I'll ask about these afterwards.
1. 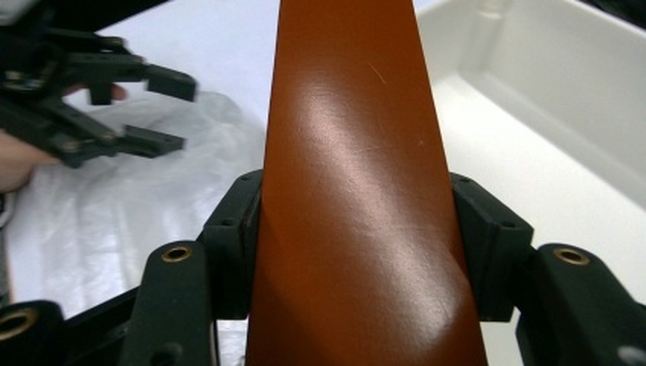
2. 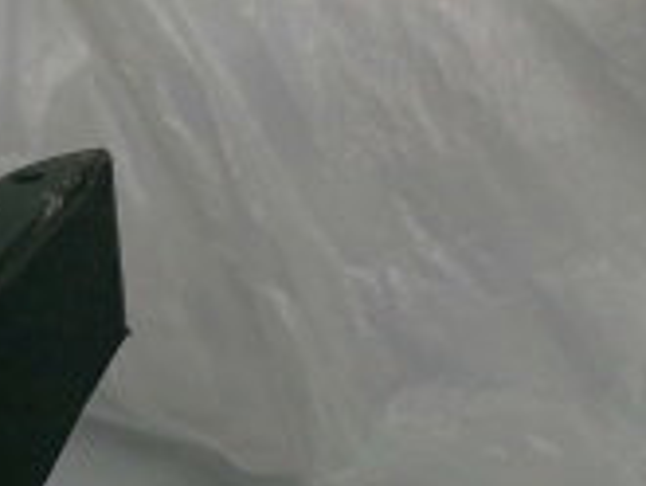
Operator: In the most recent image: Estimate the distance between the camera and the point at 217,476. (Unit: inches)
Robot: 5.7 inches
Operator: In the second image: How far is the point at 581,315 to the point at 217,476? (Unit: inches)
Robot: 2.8 inches
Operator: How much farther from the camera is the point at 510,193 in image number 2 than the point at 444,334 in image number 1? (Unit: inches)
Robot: 3.9 inches
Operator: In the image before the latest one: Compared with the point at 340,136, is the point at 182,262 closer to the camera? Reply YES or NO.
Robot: YES
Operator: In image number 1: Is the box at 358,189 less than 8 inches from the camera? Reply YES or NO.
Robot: YES
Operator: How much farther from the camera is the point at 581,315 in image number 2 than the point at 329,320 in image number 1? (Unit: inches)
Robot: 3.4 inches
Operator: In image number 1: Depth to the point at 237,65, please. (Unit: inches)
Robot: 13.2 inches
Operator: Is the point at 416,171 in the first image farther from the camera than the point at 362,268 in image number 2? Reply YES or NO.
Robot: NO
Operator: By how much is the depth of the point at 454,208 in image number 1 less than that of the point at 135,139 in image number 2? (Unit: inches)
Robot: 3.4 inches
